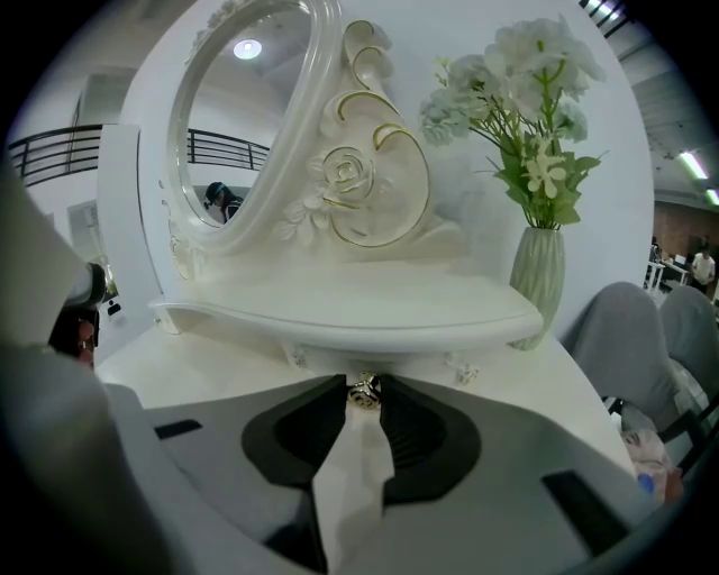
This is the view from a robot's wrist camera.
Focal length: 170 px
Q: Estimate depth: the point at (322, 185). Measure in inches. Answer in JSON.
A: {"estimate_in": 6.9}
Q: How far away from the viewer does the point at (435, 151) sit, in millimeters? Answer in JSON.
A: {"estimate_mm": 135}
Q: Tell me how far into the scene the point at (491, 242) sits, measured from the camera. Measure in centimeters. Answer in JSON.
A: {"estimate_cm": 15.3}
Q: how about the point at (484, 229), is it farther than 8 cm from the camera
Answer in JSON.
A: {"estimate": true}
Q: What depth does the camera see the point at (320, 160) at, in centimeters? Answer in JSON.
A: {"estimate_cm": 16.5}
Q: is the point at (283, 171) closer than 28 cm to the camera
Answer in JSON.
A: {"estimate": true}
